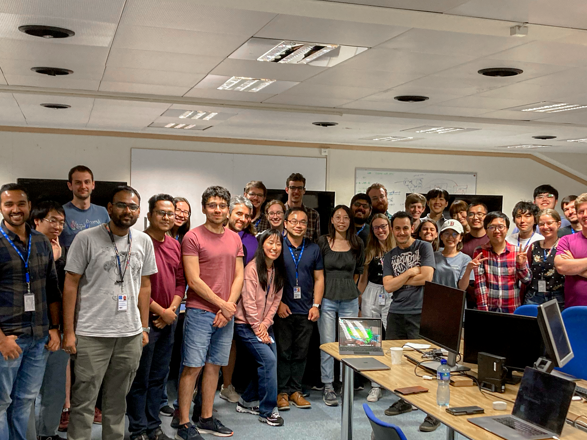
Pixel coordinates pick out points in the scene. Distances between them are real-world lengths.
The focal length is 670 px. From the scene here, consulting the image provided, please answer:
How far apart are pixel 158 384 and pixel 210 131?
242 inches

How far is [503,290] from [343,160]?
295 inches

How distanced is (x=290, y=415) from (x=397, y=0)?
3.21 meters

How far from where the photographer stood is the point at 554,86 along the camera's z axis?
607 cm

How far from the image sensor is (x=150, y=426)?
15.3ft

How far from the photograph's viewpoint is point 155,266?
4.33 m

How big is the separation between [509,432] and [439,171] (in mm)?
10409

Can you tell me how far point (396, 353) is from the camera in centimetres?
420

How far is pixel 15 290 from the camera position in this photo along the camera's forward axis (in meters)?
3.85

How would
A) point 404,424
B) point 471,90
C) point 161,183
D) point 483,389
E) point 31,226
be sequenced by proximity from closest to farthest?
1. point 483,389
2. point 31,226
3. point 404,424
4. point 471,90
5. point 161,183

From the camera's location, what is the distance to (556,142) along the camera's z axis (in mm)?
10912

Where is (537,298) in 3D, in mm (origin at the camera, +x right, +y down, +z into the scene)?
(1893, 609, 5124)

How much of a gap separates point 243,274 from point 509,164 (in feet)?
31.1

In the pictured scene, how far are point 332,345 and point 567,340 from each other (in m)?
1.74

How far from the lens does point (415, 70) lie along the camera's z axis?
558cm

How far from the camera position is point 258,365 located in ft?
17.2

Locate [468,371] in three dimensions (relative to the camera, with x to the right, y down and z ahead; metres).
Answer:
(1.02, 0.88, 3.83)

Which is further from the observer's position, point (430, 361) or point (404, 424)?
point (404, 424)

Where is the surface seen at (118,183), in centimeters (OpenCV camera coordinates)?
(-273, -57, 1078)

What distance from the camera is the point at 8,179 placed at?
10721 mm

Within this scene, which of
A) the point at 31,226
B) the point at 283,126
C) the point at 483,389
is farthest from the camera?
the point at 283,126

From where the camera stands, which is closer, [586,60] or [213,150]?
[586,60]

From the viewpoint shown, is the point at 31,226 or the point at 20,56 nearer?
the point at 31,226
